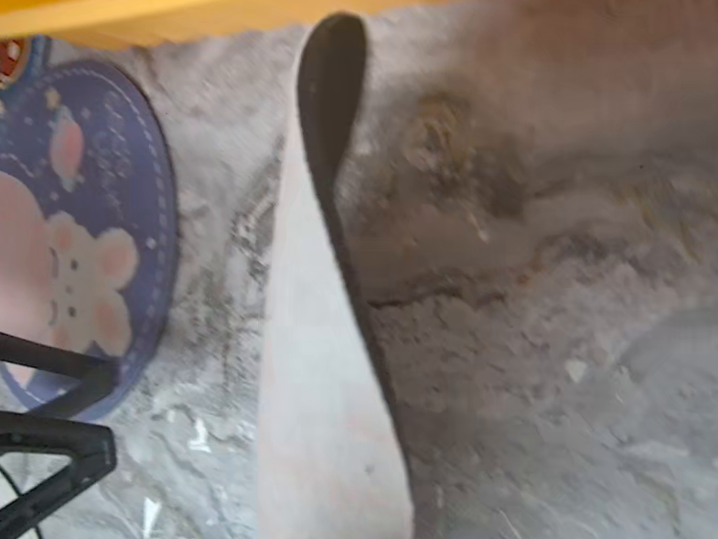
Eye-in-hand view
Operator: Checking: how far is point column 672, row 274 from my camera right now?
Robot: 177 mm
Operator: Estimate how far from the lens point column 32, row 149 is.
Robot: 343 mm
Operator: I'd like the distance from the camera to point column 380, row 125.
Robot: 225 mm
